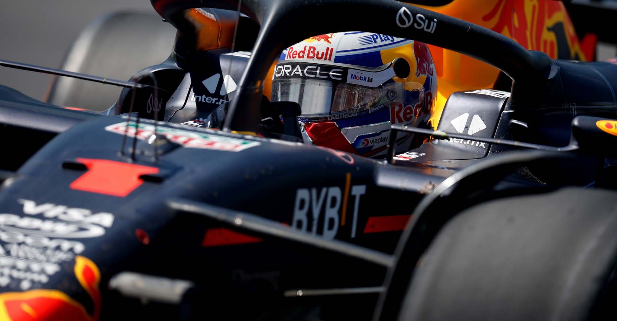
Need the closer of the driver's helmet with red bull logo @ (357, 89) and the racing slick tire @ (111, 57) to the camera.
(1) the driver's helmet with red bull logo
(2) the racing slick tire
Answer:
1
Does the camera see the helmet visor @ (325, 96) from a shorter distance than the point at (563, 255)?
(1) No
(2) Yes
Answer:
1
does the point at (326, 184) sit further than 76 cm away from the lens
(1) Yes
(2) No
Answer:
1
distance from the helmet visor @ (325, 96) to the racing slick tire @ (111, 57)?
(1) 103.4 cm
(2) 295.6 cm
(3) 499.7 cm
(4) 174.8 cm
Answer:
1
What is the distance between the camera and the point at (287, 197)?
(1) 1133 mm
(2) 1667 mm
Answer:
1
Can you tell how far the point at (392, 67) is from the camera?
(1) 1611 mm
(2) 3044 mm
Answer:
1
